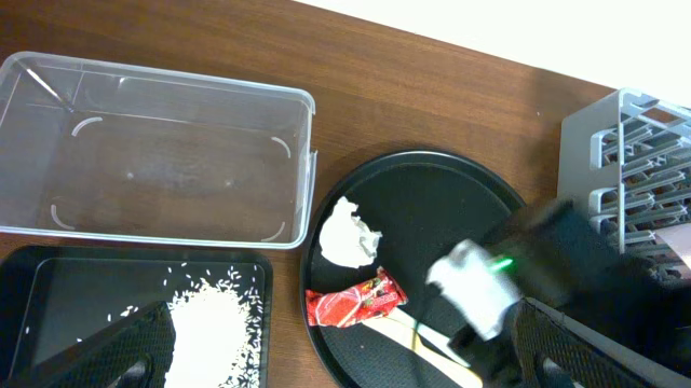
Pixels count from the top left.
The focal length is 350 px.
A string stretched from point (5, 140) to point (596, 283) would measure 21 inches.
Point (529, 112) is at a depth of 24 inches.
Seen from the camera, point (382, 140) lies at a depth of 21 inches.
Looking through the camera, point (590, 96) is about 25 inches away.
